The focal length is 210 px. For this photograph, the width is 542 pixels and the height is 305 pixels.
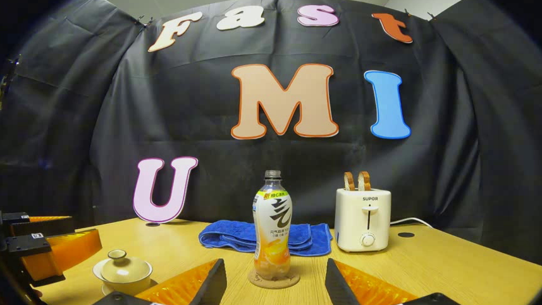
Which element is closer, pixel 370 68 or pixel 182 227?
pixel 182 227

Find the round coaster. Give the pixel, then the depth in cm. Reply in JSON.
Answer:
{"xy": [272, 283], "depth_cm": 28.2}

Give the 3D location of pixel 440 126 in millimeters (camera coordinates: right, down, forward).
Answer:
(760, -167, 667)

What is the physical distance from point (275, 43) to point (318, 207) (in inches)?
31.53

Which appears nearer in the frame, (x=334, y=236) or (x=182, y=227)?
(x=334, y=236)

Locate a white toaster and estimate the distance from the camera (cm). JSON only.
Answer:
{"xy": [362, 219], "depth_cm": 40.3}

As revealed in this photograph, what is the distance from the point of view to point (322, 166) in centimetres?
71.6

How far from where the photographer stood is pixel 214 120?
0.77m

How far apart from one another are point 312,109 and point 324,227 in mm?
472

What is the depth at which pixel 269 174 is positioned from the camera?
33.4cm

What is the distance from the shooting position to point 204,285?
93 millimetres

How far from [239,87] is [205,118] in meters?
0.19

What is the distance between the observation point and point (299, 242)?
462 mm

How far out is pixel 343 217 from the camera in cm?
44.1

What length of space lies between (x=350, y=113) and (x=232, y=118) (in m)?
0.45

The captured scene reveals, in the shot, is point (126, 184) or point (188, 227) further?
point (126, 184)

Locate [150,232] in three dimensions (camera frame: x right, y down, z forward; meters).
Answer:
(-0.406, 0.283, 0.527)

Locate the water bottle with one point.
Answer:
(272, 227)

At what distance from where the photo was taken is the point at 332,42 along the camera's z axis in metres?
0.74

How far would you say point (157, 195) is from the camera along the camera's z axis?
0.77 m

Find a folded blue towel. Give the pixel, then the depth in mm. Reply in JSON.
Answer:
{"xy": [236, 235], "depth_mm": 485}
